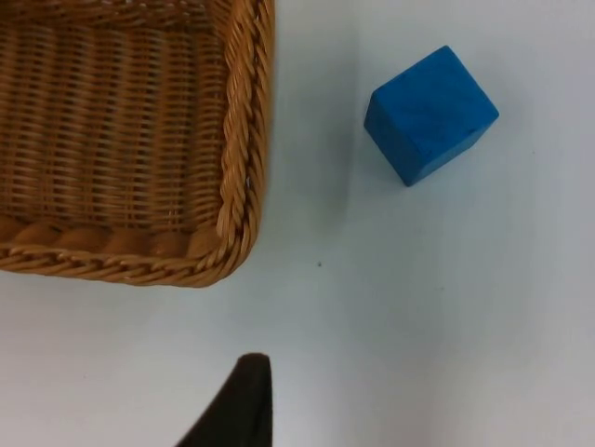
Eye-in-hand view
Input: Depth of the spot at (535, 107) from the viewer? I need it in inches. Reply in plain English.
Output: Maybe 14.1 inches.
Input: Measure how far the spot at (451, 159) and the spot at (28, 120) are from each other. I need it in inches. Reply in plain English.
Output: I'd say 10.3 inches.
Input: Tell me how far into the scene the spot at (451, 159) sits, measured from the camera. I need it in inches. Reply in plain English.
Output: Somewhere near 13.7 inches.
